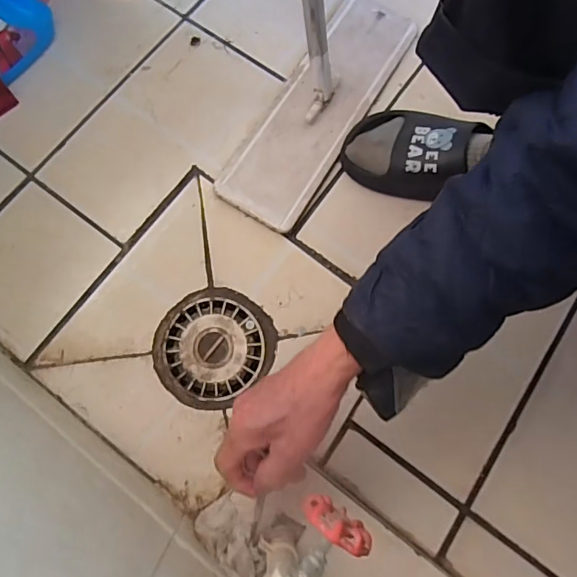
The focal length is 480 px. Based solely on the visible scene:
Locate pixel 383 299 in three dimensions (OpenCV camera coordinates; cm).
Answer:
(6.7, 0.6, 35.8)

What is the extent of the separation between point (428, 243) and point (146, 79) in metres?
0.442

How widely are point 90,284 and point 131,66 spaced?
0.971 feet

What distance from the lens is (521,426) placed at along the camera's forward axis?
544 mm

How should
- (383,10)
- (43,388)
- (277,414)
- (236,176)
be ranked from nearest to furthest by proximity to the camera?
(277,414) < (43,388) < (236,176) < (383,10)

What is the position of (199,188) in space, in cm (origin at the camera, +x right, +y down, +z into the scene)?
(-11.0, -12.3, 56.2)

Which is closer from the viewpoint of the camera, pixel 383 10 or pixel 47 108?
pixel 47 108

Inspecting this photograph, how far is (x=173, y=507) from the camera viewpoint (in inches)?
18.96

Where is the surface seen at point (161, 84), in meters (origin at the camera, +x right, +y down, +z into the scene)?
(-0.167, -0.269, 0.586)

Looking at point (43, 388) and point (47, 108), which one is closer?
point (43, 388)

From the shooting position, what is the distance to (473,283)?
0.342 meters

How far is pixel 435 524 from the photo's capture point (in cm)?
52.2

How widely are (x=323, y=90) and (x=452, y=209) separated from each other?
0.956ft

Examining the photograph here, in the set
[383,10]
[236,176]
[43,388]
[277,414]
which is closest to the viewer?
[277,414]

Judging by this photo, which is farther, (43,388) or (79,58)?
(79,58)

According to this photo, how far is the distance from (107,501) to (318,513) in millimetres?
172

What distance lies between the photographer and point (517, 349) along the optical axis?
562mm

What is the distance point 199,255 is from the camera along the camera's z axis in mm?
559

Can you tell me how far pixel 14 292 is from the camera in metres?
0.518

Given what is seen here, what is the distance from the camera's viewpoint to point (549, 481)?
21.03 inches

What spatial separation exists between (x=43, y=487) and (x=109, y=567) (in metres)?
0.073

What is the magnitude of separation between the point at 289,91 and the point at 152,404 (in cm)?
41.3

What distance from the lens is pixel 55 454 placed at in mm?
390
